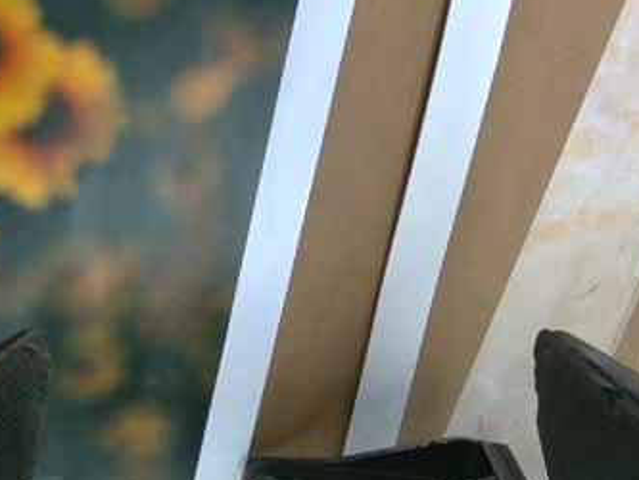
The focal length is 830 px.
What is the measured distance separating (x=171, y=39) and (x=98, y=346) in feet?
0.29

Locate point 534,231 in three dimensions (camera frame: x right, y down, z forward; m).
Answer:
(0.080, -0.003, 0.313)

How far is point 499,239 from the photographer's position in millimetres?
303

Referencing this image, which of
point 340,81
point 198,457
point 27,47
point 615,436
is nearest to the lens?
point 615,436

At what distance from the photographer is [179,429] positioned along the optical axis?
0.26m

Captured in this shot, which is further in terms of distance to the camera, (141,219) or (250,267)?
(250,267)

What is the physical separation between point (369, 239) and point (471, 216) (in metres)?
0.04

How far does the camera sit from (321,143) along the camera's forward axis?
25.0 cm

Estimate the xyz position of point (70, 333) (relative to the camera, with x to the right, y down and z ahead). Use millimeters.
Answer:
(-70, 26, 231)

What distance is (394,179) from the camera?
0.27 m

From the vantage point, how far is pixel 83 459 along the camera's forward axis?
24.7 centimetres

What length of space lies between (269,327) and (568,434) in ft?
0.48

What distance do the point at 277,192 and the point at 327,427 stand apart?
92 mm

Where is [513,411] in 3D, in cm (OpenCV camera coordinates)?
(8.0, 7.1, 34.4)

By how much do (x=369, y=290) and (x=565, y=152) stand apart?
9.1cm

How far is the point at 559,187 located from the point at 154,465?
175 mm

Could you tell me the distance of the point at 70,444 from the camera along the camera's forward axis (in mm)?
243

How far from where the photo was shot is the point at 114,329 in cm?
23.7

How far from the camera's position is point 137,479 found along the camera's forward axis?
10.23 inches

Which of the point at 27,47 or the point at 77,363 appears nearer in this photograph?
the point at 27,47

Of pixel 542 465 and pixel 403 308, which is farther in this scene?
pixel 542 465

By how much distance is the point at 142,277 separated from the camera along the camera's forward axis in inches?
9.30

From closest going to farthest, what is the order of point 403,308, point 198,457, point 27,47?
point 27,47 → point 198,457 → point 403,308
